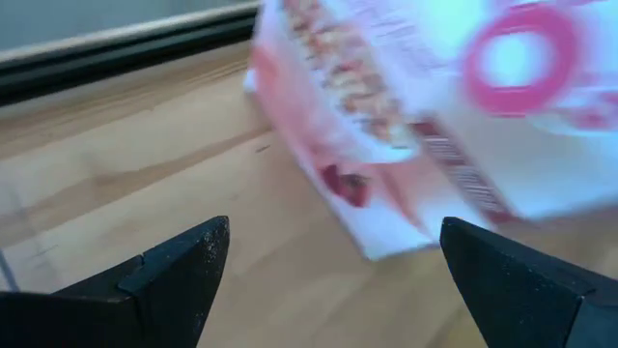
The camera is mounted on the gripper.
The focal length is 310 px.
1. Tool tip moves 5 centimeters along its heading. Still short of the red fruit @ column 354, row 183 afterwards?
yes
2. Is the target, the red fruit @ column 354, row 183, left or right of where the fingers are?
right
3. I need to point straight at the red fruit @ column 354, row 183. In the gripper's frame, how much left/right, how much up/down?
2.2 centimeters right, 3.0 centimeters down
